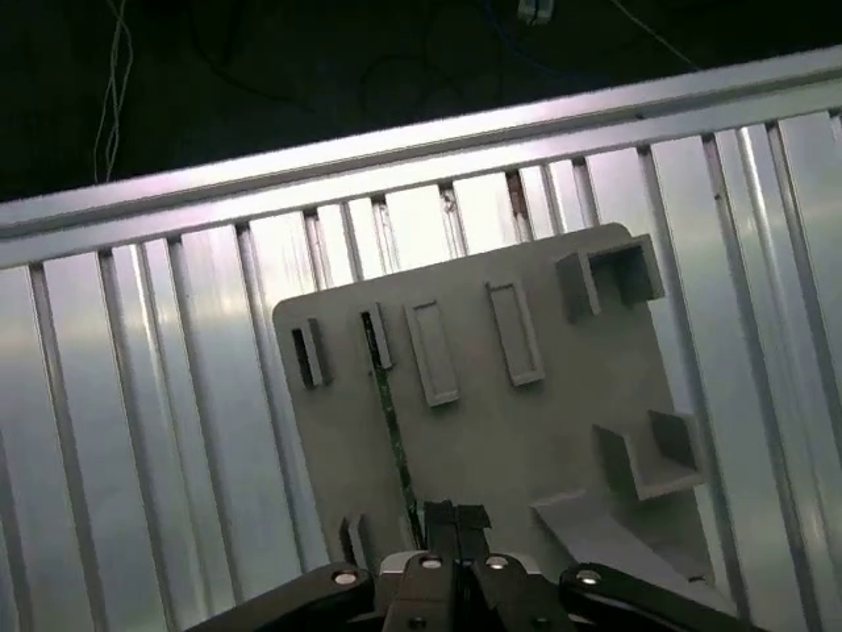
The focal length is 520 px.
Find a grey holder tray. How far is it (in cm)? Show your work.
Location: (519, 349)
Endpoints: (310, 475), (668, 394)
Apparent size = √((668 - 310)² + (475 - 394)²) = 367 px
True size ≈ 20.5 cm
Depth = focal length · true size / apparent size = 520 · 20.5 / 367 = 29.0 cm
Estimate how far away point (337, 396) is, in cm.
28.9
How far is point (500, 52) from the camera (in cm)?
114.5
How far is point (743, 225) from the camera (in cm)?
30.5
